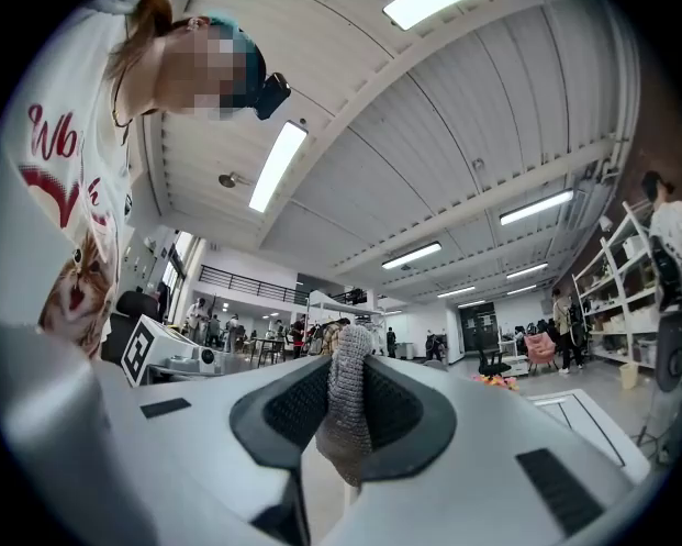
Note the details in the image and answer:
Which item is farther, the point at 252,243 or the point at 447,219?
the point at 252,243

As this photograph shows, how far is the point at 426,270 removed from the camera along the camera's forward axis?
4356 millimetres

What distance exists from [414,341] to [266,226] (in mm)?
5330

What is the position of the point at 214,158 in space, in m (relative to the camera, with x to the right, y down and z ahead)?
(-1.598, -1.437, 1.554)

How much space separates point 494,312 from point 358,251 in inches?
210.89

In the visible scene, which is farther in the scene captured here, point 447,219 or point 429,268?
point 429,268

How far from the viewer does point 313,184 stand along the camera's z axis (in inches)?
80.35

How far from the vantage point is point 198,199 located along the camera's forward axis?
2138 mm

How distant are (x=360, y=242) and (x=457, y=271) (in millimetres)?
3266

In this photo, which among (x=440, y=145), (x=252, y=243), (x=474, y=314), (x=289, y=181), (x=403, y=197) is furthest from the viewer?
(x=474, y=314)

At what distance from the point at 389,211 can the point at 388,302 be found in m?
3.831

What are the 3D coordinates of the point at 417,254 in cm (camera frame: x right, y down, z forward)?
(137.9, -33.8, 279.5)

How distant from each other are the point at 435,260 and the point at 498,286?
3335 mm

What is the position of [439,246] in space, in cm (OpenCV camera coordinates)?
(164.7, -44.4, 249.5)

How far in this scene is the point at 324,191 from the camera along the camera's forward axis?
2157mm

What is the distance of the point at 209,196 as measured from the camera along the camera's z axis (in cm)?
210.6

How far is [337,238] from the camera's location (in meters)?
3.201

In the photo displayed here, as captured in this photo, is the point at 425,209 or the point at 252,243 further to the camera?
the point at 252,243

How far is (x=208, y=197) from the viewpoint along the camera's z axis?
212.5 centimetres

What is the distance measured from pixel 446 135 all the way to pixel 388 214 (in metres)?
1.400

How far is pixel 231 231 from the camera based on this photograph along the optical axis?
117.54 inches

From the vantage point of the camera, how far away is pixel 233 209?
2.430m

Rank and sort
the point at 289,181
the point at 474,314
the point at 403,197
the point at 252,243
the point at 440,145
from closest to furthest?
the point at 440,145
the point at 289,181
the point at 403,197
the point at 252,243
the point at 474,314
